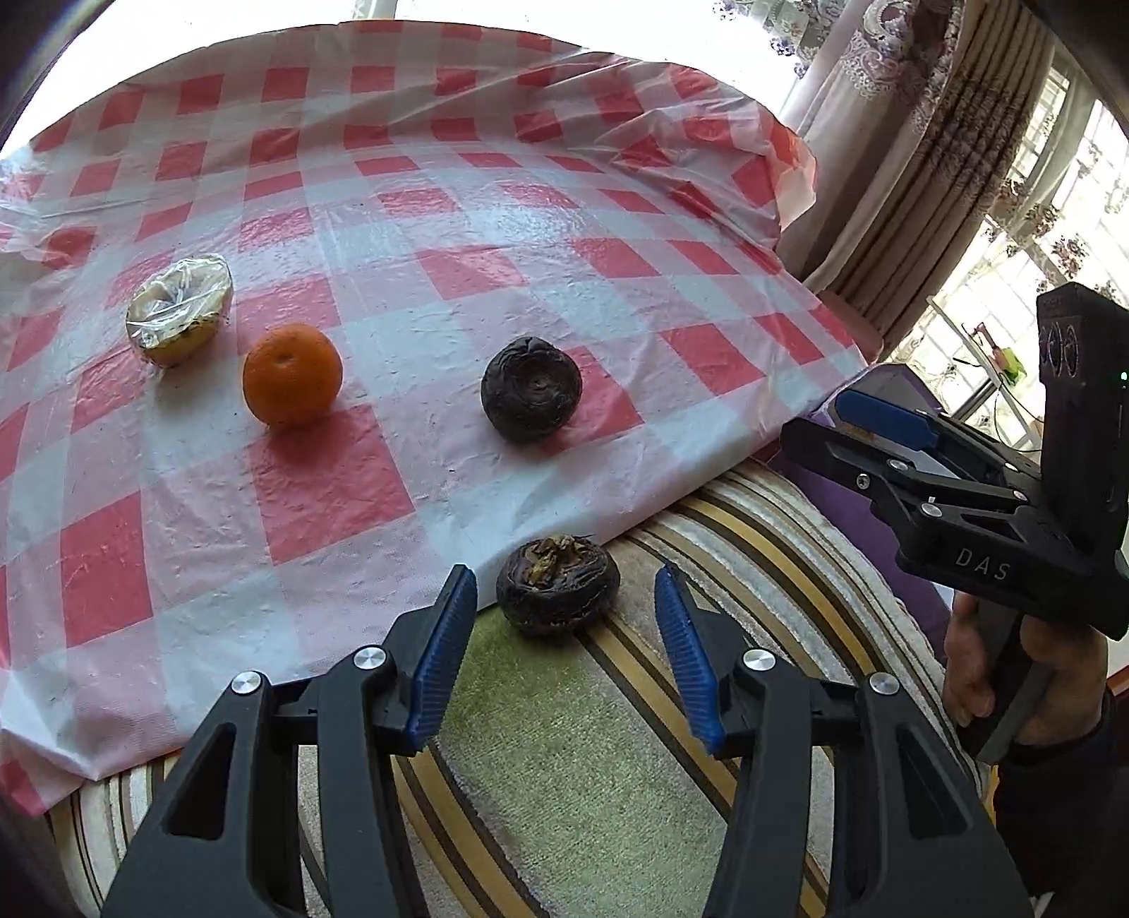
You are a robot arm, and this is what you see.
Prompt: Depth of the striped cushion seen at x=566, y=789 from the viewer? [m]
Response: 0.090m

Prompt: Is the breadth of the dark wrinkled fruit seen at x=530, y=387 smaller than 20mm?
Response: no

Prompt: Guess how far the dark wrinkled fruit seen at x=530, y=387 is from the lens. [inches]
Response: 6.7in

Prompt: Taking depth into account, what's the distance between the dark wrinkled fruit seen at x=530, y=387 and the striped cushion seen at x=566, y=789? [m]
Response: 0.140m

